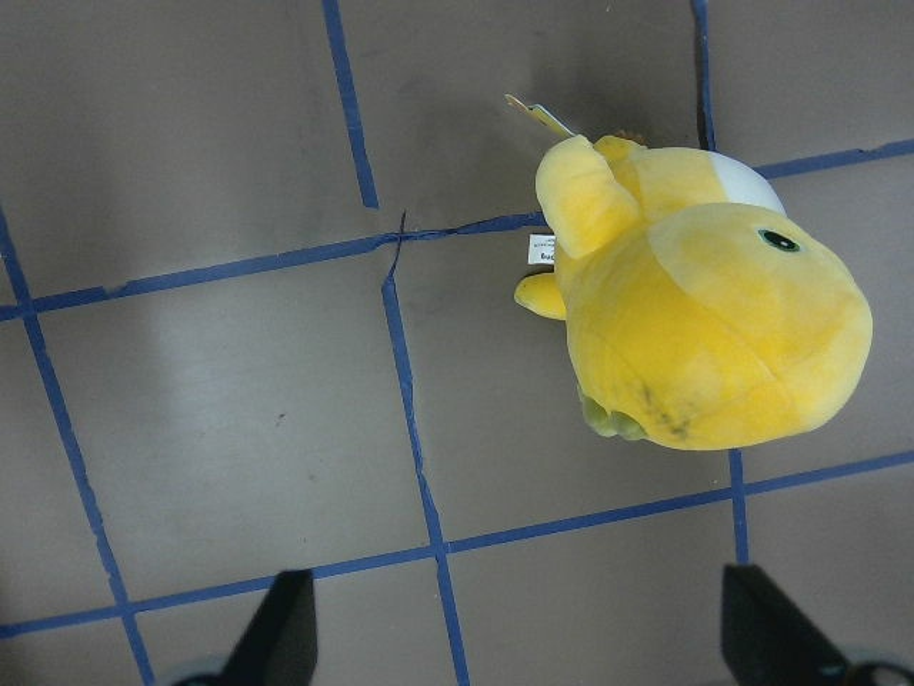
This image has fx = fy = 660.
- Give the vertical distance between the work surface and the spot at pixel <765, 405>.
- It's 222 mm up.
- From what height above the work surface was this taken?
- It's 460 mm up.
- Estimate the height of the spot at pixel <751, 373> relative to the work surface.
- Its height is 221 mm.
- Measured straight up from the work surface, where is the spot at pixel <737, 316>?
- Its height is 216 mm.
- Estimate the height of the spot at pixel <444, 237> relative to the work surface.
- Its height is 0 mm.
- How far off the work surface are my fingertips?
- I'd estimate 317 mm.
